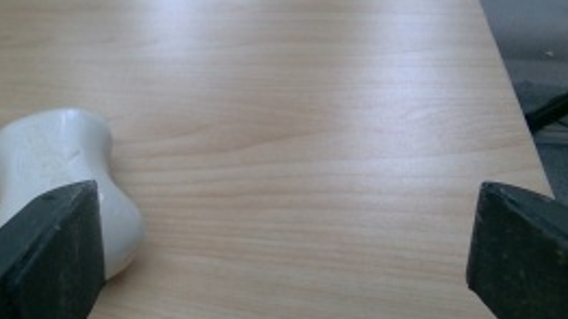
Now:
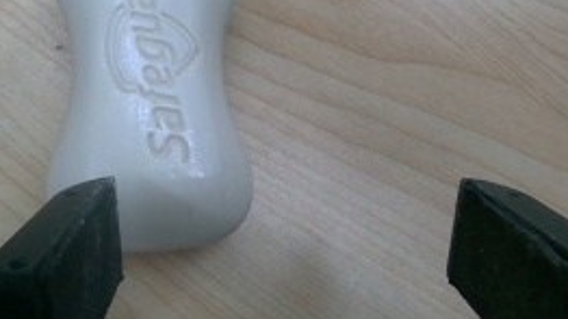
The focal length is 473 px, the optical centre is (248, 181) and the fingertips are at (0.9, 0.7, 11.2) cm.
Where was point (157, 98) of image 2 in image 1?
[55, 179]
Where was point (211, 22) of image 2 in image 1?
[88, 141]
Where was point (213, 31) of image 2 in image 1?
[91, 145]
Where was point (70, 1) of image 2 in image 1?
out of view
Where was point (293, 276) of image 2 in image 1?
[210, 288]
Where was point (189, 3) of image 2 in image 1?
[70, 135]
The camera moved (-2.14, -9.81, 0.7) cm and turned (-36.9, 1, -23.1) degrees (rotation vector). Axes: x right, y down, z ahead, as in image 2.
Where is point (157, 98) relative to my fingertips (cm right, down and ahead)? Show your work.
Match in image 1: (55, 179)
Lens distortion: small
Corrected for the turn = (55, 179) rotated by (36.9, -1, 23.1) degrees = (78, -288)
Parallax in y = -288 − 98 = -386 px
Pixels from centre = -288 − 181 = -469 px
Depth = (focal length × move down − pixels from centre × move ahead) ÷ parallax = (473 × (-9.81) − (-469) × 0.7) ÷ (-386) = (-4640.13 − (-328.3)) ÷ (-386) = -4311.83 ÷ (-386) = 11.2 cm
Right of the camera = (x − centre x) × depth ÷ focal length = (157 − 248) × 11.2 ÷ 473 = -2.2 cm
Down from the camera = (y − centre y) × depth ÷ focal length = (98 − 181) × 11.2 ÷ 473 = -2.0 cm
Offset = (right, down, depth) − fingertips = (-2.2, -2.0, 11.2) − (0.9, 0.7, 11.2) = (-3.1, -2.7, 0.0) cm
Between the fingers? no
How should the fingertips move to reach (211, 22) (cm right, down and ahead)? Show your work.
Match in image 1: (88, 141)
Lens distortion: small
Corrected for the turn = (88, 141) rotated by (36.9, -1, 23.1) degrees = (132, -335)
Parallax in y = -335 − 22 = -357 px
Pixels from centre = -335 − 181 = -516 px
Depth = (focal length × move down − pixels from centre × move ahead) ÷ parallax = (473 × (-9.81) − (-516) × 0.7) ÷ (-357) = (-4640.13 − (-361.2)) ÷ (-357) = -4278.93 ÷ (-357) = 12.0 cm
Right of the camera = (x − centre x) × depth ÷ focal length = (211 − 248) × 12.0 ÷ 473 = -0.9 cm
Down from the camera = (y − centre y) × depth ÷ focal length = (22 − 181) × 12.0 ÷ 473 = -4.0 cm
Offset = (right, down, depth) − fingertips = (-0.9, -4.0, 12.0) − (0.9, 0.7, 11.2) = (-1.8, -4.7, 0.8) cm
Between the fingers? no
